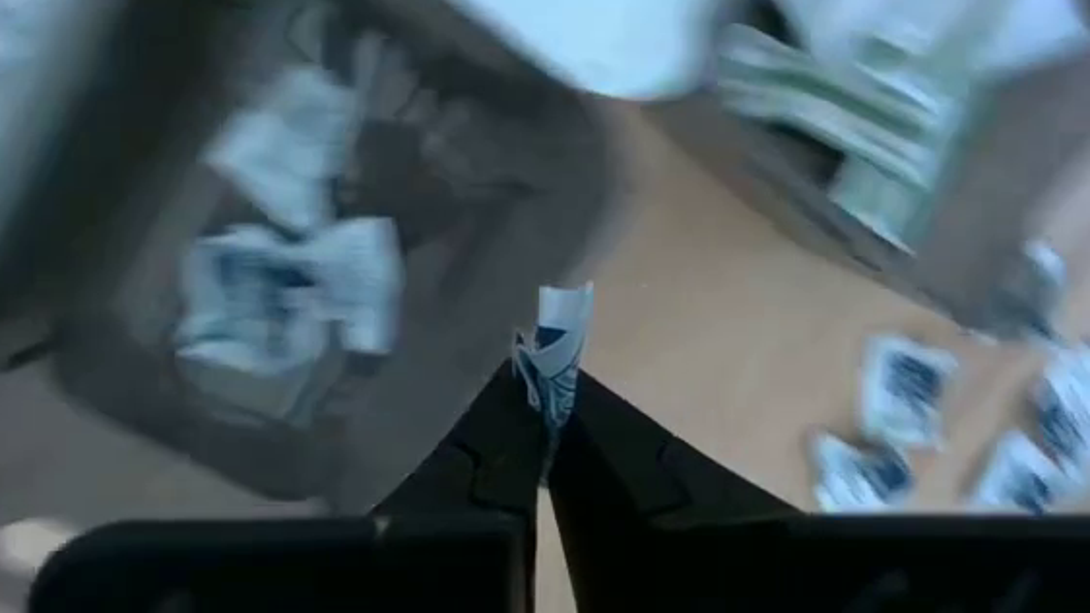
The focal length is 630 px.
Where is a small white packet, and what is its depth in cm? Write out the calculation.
Position in the image: (906, 371)
Opposite edges: (895, 444), (915, 341)
Size in pixels = sqrt((915 - 895)^2 + (444 - 341)^2) = 105 px
Actual size ≈ 4.8 cm
Depth = focal length * actual size / size in pixels = 630 * 4.8 / 105 = 28.8 cm
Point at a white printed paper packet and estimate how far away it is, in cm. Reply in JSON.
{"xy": [1026, 483], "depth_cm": 29.0}
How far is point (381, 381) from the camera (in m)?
0.246
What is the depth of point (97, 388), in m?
0.233
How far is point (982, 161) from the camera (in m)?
0.256
